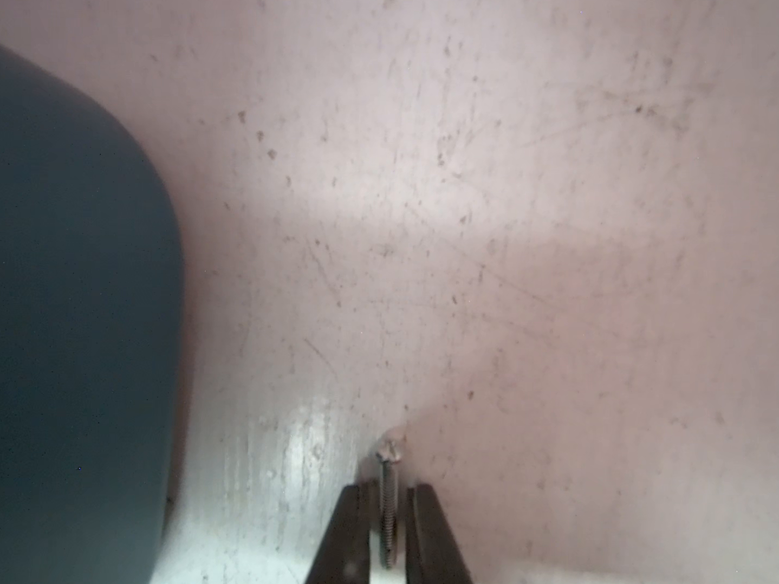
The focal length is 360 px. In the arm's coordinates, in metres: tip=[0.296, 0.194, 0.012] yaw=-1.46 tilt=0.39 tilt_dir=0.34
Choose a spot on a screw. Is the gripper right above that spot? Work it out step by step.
Screw: pixel (388, 456)
Spot straight below the gripper: (398, 507)
Error right in the picture ≈ -0.003 m
Error up in the picture ≈ 0.013 m
Picture right, in the arm's axes = (cos(yaw), sin(yaw)) = (cos(-1.46), sin(-1.46)) = (0.111, -0.994)
Picture up, in the arm's axes = (-sin(yaw), cos(yaw)) = (0.994, 0.111)
Move = error right * picture right + error up * picture up = -0.003 * (0.111, -0.994) + 0.013 * (0.994, 0.111) = (0.013, 0.004) m
Goal = tip + move = (0.296, 0.194) + (0.013, 0.004) = (0.309, 0.198) m
Distance to move = sqrt(0.013^2 + 0.004^2) = 0.014 m
Lined up (within 0.02 m)? 0.014 < 0.02, so yes
